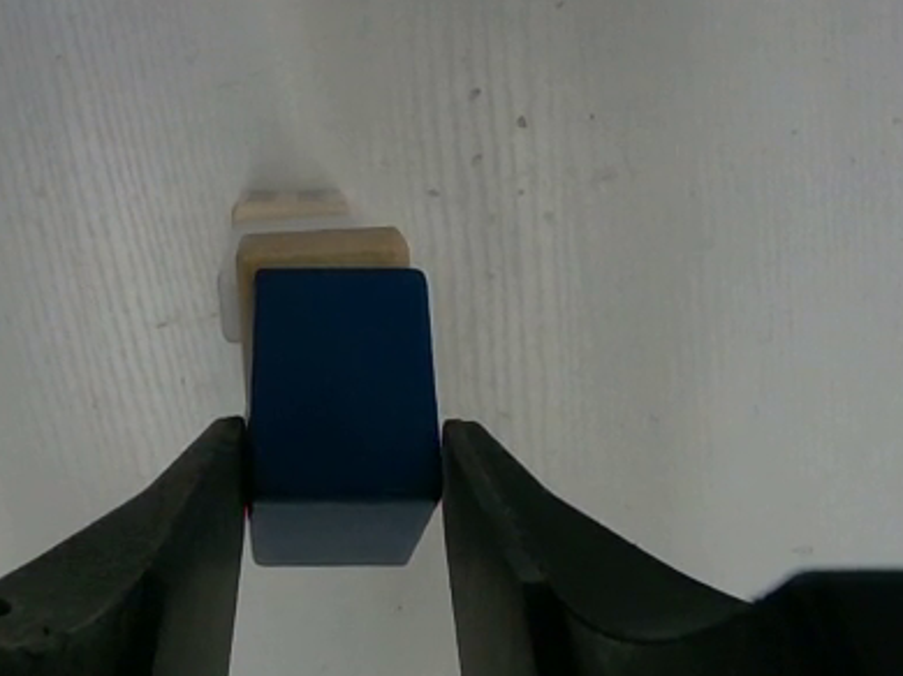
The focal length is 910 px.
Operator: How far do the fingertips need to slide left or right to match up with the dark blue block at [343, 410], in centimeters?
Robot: left by 0.1 cm
